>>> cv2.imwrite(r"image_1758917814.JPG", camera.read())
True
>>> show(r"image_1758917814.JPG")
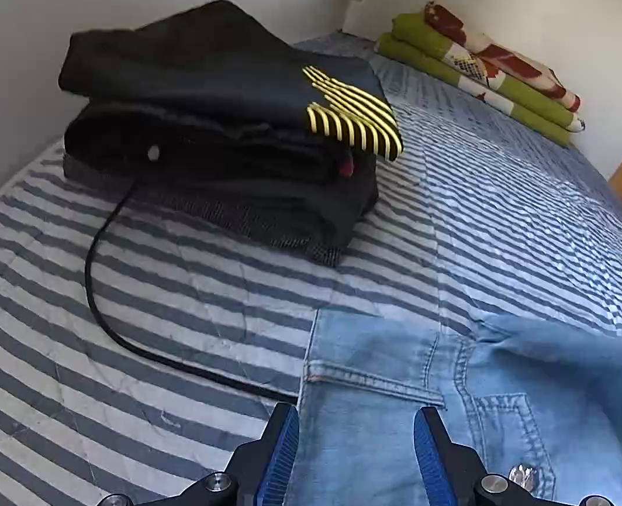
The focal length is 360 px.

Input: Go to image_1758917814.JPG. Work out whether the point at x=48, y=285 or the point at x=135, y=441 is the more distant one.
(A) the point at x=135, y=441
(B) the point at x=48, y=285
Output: B
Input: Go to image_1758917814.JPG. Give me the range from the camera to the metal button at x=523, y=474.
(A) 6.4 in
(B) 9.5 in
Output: A
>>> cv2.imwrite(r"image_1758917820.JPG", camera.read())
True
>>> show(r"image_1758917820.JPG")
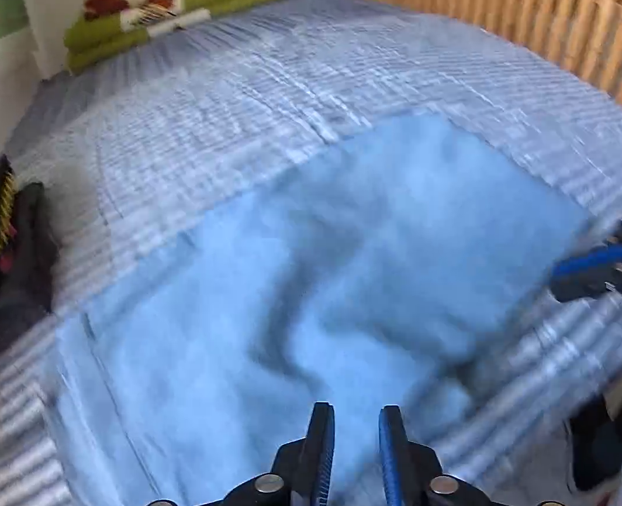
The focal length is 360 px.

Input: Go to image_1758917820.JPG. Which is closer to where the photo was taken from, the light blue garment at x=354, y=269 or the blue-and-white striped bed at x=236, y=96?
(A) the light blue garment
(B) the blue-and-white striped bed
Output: A
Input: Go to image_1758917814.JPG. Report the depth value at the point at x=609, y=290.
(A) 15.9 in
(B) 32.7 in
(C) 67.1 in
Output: A
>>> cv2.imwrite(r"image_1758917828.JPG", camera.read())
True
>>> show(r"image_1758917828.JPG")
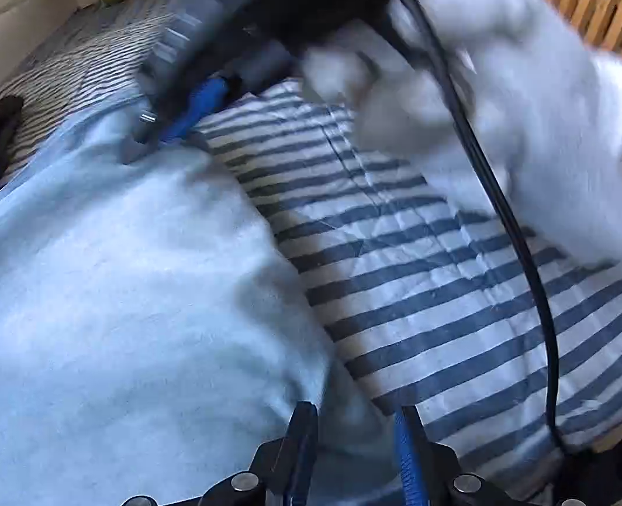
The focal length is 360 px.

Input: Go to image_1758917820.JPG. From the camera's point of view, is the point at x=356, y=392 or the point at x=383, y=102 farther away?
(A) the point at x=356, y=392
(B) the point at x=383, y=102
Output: B
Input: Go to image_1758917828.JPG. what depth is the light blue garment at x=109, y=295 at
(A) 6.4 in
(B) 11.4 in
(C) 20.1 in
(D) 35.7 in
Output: A
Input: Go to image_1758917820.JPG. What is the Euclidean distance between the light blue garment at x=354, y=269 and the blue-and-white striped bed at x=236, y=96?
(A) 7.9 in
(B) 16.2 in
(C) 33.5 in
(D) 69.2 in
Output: B
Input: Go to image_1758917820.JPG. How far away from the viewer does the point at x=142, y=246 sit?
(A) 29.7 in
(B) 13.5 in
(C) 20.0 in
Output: B
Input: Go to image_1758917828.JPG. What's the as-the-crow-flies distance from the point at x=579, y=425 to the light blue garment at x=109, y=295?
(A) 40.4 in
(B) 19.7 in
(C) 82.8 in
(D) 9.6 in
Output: D
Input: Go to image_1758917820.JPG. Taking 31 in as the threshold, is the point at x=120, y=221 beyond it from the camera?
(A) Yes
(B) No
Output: B
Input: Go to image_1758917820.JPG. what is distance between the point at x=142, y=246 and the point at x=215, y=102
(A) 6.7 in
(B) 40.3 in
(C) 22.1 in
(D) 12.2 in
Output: D
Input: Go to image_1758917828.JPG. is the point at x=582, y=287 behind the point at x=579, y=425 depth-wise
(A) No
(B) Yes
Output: B
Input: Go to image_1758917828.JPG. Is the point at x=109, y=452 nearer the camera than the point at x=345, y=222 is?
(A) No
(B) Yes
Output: B
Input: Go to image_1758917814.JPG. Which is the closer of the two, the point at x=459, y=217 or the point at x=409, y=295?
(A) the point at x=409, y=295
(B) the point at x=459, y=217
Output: A
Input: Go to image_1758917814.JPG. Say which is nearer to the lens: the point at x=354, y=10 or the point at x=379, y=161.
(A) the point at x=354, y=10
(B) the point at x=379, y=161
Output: B
